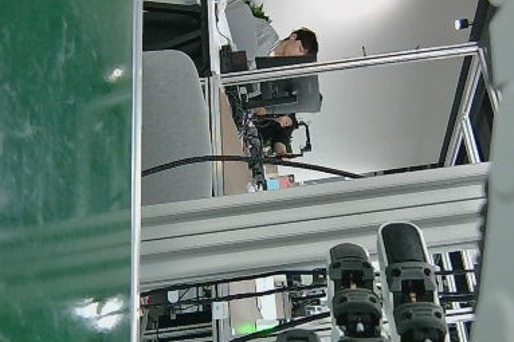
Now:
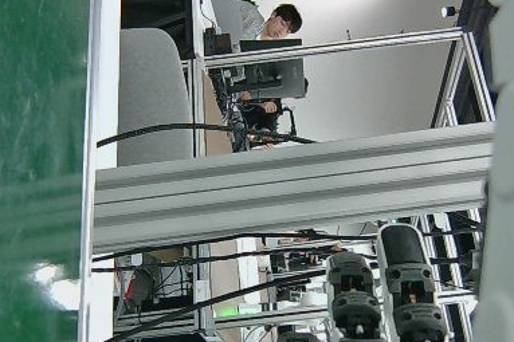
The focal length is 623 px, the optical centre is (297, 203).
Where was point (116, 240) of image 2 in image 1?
[152, 278]
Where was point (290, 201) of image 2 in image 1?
[323, 239]
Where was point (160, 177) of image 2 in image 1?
[193, 215]
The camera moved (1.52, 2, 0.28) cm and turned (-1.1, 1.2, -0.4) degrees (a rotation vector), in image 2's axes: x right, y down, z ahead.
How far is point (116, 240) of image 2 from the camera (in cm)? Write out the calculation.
In image 1: (152, 278)
Lens distortion: small
Corrected for the turn = (152, 278) rotated by (1.1, -1.2, 0.4) degrees = (138, 265)
Disparity in y = 265 − 240 = 25 px
Pixels from centre = 265 − 203 = 62 px
Depth = (focal length × move down − pixels from centre × move ahead) ÷ disparity = (623 × 2 − 62 × 0.28) ÷ 25 = (1246 − 17.36) ÷ 25 = 1228.64 ÷ 25 = 49.1 cm
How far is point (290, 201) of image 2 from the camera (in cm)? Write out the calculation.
In image 1: (323, 239)
Lens distortion: small
Corrected for the turn = (323, 239) rotated by (1.1, -1.2, 0.4) degrees = (310, 227)
Disparity in y = 227 − 201 = 26 px
Pixels from centre = 227 − 203 = 24 px
Depth = (focal length × move down − pixels from centre × move ahead) ÷ disparity = (623 × 2 − 24 × 0.28) ÷ 26 = (1246 − 6.72) ÷ 26 = 1239.28 ÷ 26 = 47.7 cm
